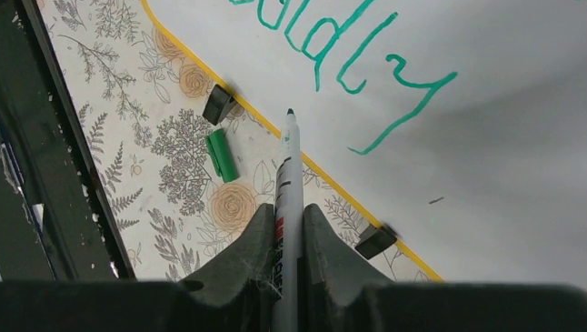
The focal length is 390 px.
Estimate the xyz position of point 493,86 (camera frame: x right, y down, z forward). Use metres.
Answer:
(0.079, -0.031, 0.154)

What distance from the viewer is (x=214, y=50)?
0.265 m

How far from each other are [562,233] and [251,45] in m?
0.188

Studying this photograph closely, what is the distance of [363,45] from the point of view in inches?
7.24

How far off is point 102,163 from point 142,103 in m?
0.065

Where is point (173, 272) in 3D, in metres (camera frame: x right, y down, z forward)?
(-0.101, 0.089, 0.328)

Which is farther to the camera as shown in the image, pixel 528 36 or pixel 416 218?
pixel 416 218

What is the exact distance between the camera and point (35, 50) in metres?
0.347

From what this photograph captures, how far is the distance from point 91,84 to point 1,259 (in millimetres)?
190

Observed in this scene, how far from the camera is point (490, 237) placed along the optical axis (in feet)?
0.657

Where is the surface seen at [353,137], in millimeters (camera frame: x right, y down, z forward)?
(34, -16, 226)

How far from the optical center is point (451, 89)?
0.167 metres

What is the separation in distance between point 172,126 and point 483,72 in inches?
9.51

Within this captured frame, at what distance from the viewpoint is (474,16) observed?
0.470ft

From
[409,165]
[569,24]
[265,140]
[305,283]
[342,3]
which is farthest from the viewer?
[265,140]

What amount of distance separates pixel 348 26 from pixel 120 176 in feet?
0.793

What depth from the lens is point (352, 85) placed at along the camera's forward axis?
203 millimetres

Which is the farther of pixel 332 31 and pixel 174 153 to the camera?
pixel 174 153

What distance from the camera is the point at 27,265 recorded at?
359 millimetres

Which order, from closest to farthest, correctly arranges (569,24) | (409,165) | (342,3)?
(569,24), (342,3), (409,165)

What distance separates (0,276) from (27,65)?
0.657 ft

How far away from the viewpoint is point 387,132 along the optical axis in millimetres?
205

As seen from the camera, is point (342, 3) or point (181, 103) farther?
point (181, 103)
